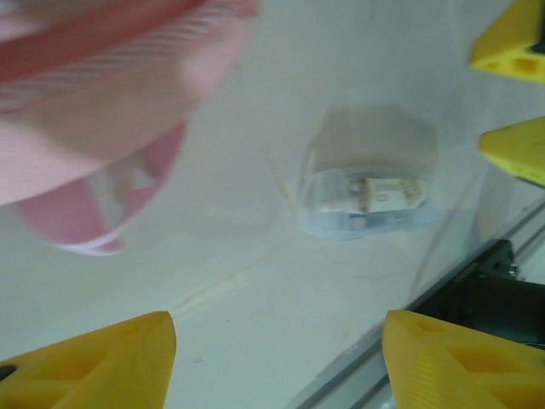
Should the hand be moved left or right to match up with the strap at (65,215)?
left
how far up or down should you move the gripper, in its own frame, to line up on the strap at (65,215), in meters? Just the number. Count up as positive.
0.011
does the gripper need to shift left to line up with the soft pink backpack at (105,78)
Yep.
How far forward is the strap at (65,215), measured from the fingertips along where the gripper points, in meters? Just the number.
0.047
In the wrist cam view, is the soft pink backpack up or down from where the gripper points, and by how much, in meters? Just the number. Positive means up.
0.064
